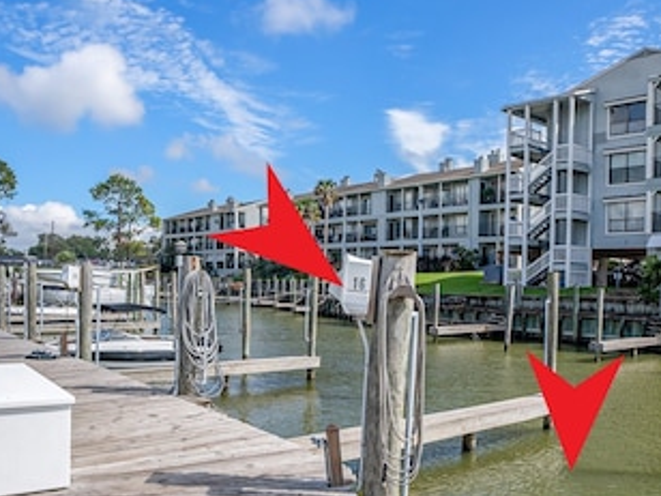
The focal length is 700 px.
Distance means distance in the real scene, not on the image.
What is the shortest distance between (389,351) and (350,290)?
431 centimetres

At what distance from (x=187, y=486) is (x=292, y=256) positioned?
9.30 feet

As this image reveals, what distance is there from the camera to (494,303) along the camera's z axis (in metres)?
41.0

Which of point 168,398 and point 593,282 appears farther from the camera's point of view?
point 593,282

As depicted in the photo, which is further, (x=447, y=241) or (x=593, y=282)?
(x=447, y=241)

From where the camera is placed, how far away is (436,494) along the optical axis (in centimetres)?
1050

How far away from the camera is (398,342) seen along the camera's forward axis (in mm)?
5388

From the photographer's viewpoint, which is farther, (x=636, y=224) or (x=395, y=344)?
(x=636, y=224)

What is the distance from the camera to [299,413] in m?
17.0

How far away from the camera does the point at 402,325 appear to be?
17.7ft

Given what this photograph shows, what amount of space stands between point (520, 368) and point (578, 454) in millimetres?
12907

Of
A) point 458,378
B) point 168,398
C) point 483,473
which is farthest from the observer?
point 458,378

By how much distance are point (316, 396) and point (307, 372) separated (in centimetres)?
199

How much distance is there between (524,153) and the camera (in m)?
45.9

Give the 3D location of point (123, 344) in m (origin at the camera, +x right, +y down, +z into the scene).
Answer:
(-6.02, 2.86, 20.36)

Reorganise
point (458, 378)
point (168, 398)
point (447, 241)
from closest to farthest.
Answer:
1. point (168, 398)
2. point (458, 378)
3. point (447, 241)

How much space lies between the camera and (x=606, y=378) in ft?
70.7

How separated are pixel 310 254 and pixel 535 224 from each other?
4025 cm

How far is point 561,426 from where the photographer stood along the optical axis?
14293 millimetres

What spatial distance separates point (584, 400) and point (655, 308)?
659 inches

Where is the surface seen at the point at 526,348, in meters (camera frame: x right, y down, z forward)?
(9.24, 4.77, 32.14)

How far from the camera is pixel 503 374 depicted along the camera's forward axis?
23.8m

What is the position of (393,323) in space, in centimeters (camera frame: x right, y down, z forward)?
(50, 60, 541)
